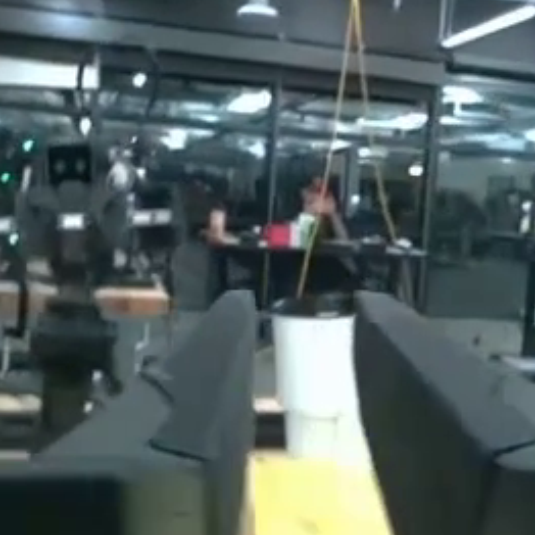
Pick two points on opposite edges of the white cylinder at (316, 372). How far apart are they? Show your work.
Real size ≈ 12.8 cm
Edge pixels: (311, 317), (326, 458)
Size in the image = √((326 - 311)² + (458 - 317)²) = 142 px
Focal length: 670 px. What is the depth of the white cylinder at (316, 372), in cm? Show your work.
Depth = focal length × real size / size in the image = 670 × 12.8 / 142 = 60.4 cm
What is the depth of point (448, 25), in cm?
491.6
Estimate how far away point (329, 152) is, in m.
4.773
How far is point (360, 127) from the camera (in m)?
4.813
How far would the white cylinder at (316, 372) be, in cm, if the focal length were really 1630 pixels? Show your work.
Depth = focal length × real size / size in the image = 1630 × 12.8 / 142 = 146.9 cm
